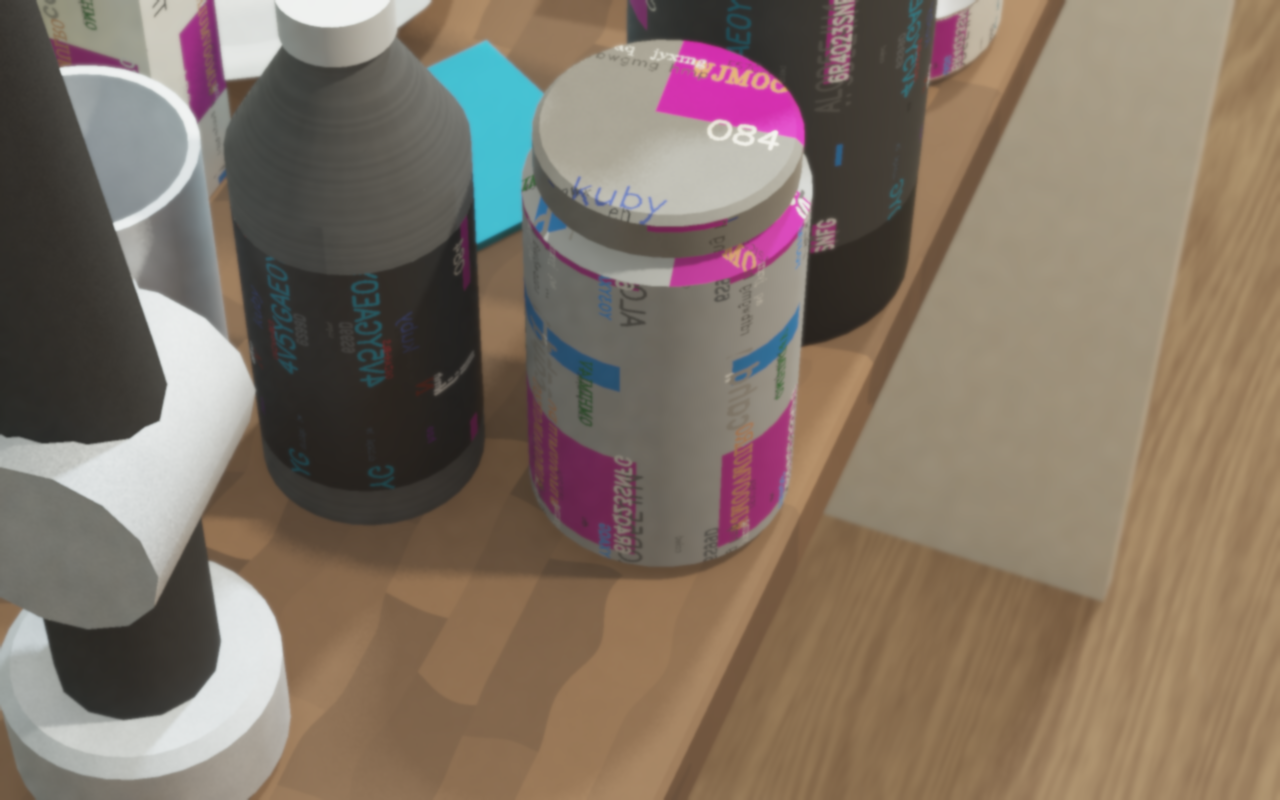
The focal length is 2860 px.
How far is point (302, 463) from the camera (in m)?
0.80
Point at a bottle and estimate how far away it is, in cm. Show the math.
Position in the image: (358, 267)
Endpoints: (238, 267), (476, 254)
Size in pixels = √((476 - 238)² + (267 - 254)²) = 238 px
True size ≈ 6.3 cm
Distance = focal length · true size / size in pixels = 2860 · 6.3 / 238 = 75.7 cm
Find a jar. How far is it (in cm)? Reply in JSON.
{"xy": [664, 300], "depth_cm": 71.3}
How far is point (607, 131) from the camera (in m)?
0.72
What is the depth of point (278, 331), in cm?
75.9
